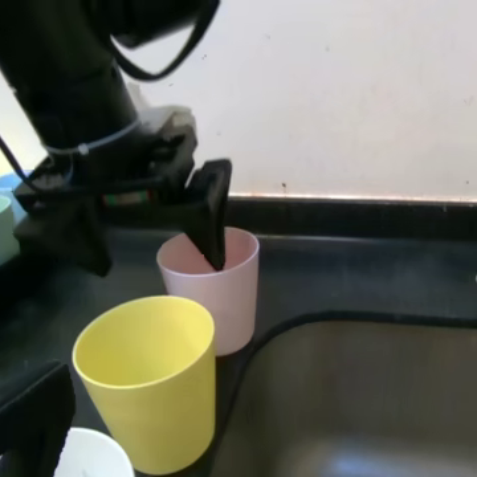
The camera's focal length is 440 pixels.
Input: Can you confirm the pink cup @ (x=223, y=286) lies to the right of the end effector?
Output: No
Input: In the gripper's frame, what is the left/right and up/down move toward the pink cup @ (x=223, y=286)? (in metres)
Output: left 0.048 and down 0.095
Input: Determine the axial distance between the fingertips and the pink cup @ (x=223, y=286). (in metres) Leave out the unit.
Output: 0.183
